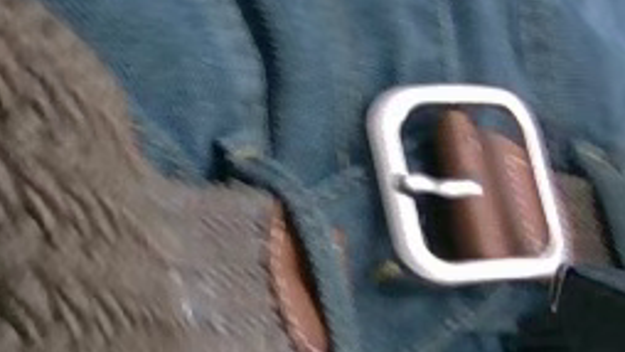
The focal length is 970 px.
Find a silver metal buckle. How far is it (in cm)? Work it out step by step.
Location: (390, 112)
Endpoints: (446, 84), (487, 282)
Size in the image = √((487 − 446)² + (282 − 84)²) = 202 px
Actual size ≈ 4.1 cm
Distance from the camera = focal length × actual size ÷ size in the image = 970 × 4.1 ÷ 202 = 19.7 cm
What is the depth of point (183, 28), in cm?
16.5
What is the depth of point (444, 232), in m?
0.195
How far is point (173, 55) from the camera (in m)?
0.162
